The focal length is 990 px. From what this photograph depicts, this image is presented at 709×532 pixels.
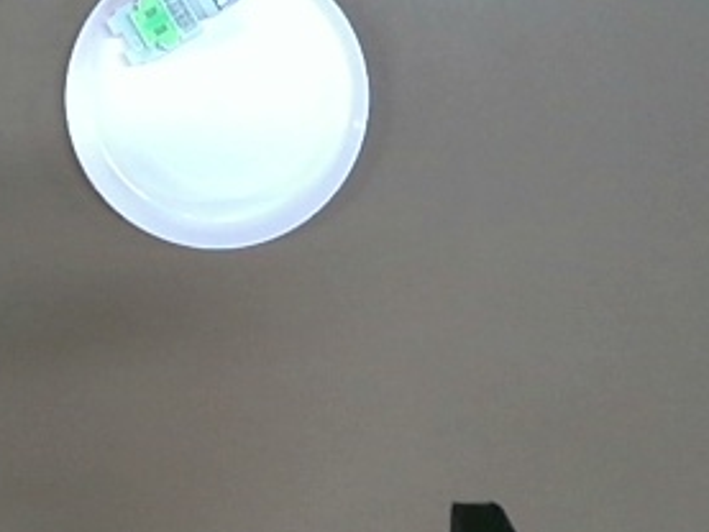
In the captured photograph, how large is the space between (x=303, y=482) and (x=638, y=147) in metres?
0.307

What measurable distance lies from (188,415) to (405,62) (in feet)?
0.882

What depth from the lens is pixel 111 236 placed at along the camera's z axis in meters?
0.621

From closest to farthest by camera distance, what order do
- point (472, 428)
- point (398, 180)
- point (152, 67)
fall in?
point (152, 67) < point (398, 180) < point (472, 428)

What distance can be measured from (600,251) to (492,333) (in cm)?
8.6

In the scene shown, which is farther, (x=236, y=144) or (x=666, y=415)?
(x=666, y=415)

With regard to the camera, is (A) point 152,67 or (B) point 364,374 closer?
(A) point 152,67

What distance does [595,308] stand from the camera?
669 mm

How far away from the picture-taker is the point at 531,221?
0.650 metres

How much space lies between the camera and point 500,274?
656mm

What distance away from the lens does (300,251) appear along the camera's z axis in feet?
2.093

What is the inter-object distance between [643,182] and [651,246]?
4.2 cm

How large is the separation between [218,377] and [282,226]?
0.113 meters

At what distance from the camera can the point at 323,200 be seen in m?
0.614

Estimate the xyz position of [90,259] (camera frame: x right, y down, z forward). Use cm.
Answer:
(-16.9, -0.4, 62.4)

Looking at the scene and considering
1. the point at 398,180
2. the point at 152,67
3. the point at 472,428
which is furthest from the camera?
the point at 472,428

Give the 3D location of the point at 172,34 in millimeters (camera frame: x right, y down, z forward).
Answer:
(-107, -136, 565)

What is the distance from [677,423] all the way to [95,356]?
1.260ft

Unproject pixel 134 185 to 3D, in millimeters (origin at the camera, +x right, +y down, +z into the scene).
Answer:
(-138, -50, 610)

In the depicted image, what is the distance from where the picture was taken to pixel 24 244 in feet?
2.021

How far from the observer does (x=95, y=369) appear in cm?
64.2

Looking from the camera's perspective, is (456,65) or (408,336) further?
(408,336)

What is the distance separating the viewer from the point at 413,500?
27.11 inches
